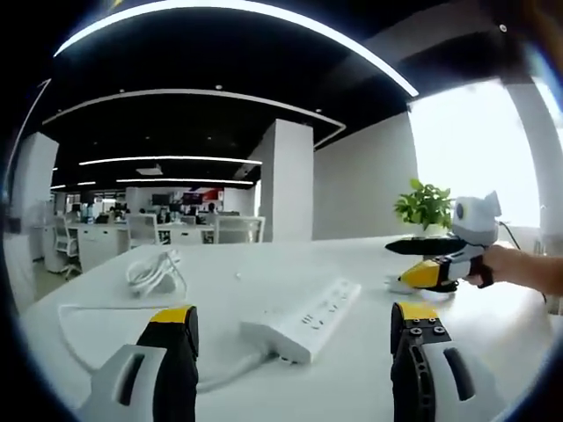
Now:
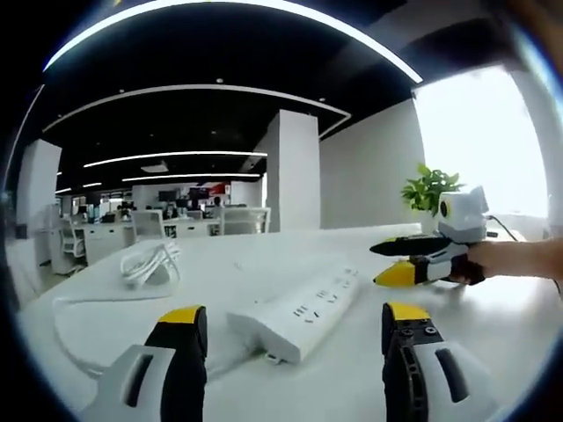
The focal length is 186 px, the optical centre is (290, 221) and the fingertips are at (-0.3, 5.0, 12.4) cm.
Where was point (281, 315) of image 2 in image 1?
[291, 323]
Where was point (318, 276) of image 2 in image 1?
[317, 287]
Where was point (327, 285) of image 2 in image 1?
[327, 296]
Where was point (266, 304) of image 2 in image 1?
[276, 314]
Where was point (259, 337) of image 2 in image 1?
[273, 342]
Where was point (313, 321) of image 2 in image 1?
[319, 328]
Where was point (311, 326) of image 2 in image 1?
[318, 332]
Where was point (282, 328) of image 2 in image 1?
[293, 333]
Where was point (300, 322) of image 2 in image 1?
[308, 328]
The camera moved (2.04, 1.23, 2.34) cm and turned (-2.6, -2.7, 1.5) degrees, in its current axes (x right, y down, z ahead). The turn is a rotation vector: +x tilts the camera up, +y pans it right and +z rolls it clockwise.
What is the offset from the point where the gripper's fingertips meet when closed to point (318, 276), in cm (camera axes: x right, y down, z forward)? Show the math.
Match in image 1: (317, 287)
Lens distortion: too large to triangulate
Estimated depth ≈ 24.8 cm
Right of the camera ≈ 3.8 cm
Down from the camera ≈ 7.6 cm
Offset = (right, down, depth) - fingertips = (3.8, 7.6, 24.8) - (-0.3, 5.0, 12.4) = (4.1, 2.6, 12.4) cm
Between the fingers? no
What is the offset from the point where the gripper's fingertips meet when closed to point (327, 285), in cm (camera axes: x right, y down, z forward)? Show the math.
Match in image 1: (327, 296)
Lens distortion: too large to triangulate
Estimated depth ≈ 22.4 cm
Right of the camera ≈ 4.8 cm
Down from the camera ≈ 8.1 cm
Offset = (right, down, depth) - fingertips = (4.8, 8.1, 22.4) - (-0.3, 5.0, 12.4) = (5.1, 3.1, 10.0) cm
Between the fingers? no
